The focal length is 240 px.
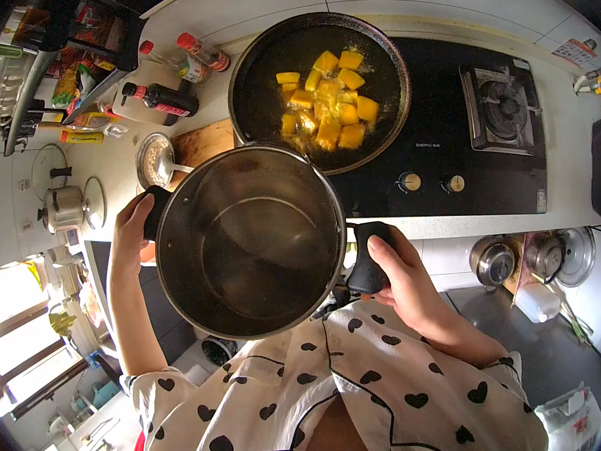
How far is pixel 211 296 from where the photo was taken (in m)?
0.380

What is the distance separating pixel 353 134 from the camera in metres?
0.363

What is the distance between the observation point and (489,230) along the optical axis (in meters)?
0.447

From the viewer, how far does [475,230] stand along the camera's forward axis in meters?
0.461

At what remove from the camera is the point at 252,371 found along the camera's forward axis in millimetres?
234

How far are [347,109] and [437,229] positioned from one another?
33.7 cm

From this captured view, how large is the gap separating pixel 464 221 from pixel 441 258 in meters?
0.815

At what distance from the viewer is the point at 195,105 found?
56.4 cm

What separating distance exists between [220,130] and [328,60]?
32.6cm

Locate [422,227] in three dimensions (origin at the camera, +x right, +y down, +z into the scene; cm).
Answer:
(27.7, 0.6, 49.4)

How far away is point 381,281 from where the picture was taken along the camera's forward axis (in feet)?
0.754

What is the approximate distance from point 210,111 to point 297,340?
59.0 cm

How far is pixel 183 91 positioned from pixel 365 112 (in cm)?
51.9

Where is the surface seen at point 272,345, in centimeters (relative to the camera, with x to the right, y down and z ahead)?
(-3.6, 15.5, 28.2)

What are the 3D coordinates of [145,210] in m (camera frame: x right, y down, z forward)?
(-0.211, -0.019, 0.275)

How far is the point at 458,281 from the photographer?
1.073 m

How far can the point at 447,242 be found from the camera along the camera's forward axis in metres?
1.173
